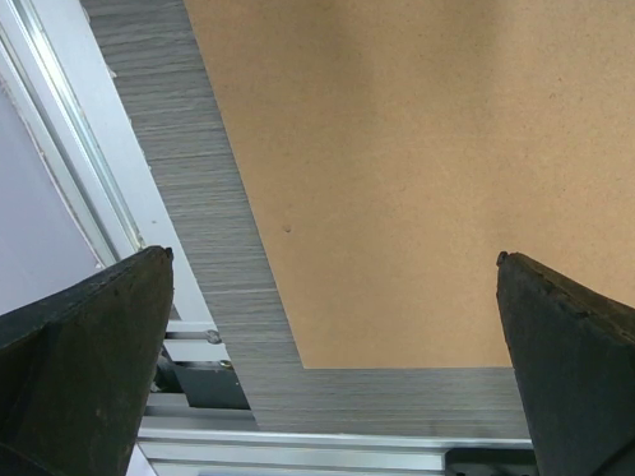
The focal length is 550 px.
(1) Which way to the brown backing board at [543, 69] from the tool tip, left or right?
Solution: right
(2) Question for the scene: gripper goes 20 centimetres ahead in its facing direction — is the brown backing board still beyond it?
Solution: no
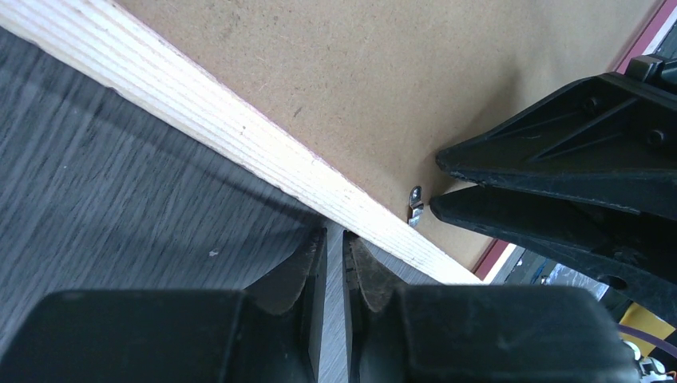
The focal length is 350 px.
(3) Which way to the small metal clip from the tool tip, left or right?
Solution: right
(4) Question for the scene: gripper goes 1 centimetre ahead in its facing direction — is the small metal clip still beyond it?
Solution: yes
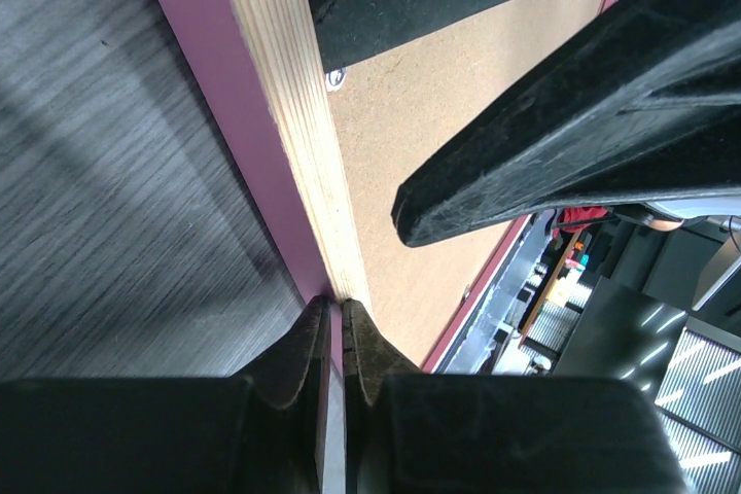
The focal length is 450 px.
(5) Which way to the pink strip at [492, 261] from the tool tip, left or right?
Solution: right
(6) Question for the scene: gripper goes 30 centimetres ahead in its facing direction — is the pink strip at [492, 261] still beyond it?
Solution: no
